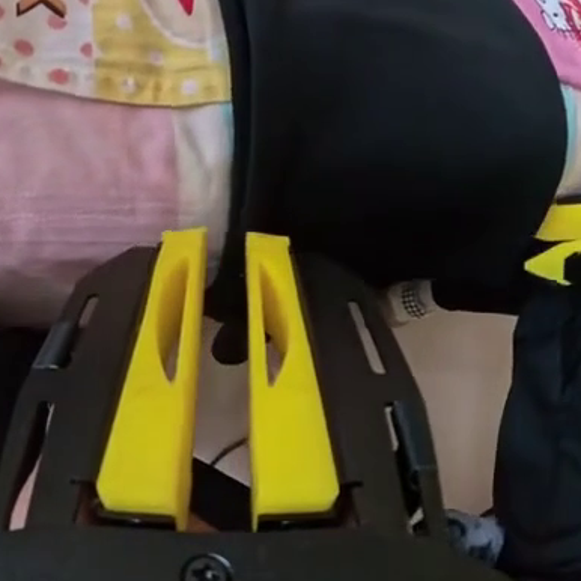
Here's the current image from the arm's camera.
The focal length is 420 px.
Comparing the point at column 312, row 517 and the point at column 351, row 41, the smaller distance from the camera belongs to the point at column 312, row 517.
In this photo, of the point at column 306, row 568 and the point at column 399, row 128, the one closer to the camera is the point at column 306, row 568.
The photo places the point at column 486, row 62 at a depth of 25 centimetres.
From the viewpoint of this photo, the point at column 384, row 521 is 6 centimetres away.
